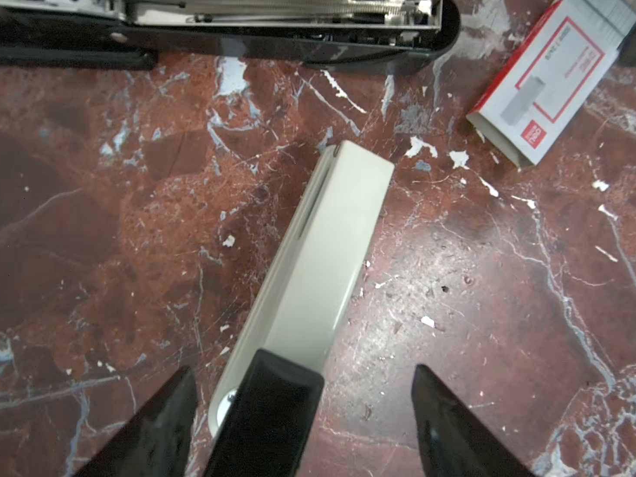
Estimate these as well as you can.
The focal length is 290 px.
(1) If x were measured leftward from the right edge, which of the staple box located at (542, 87) and the image centre would have the higher x, the centre or the object?
a: the object b: the centre
Solution: b
(2) If the camera pans steadily, which direction, right or left, makes the staple box located at (542, 87) drop out of view soonest?
a: right b: left
Solution: b
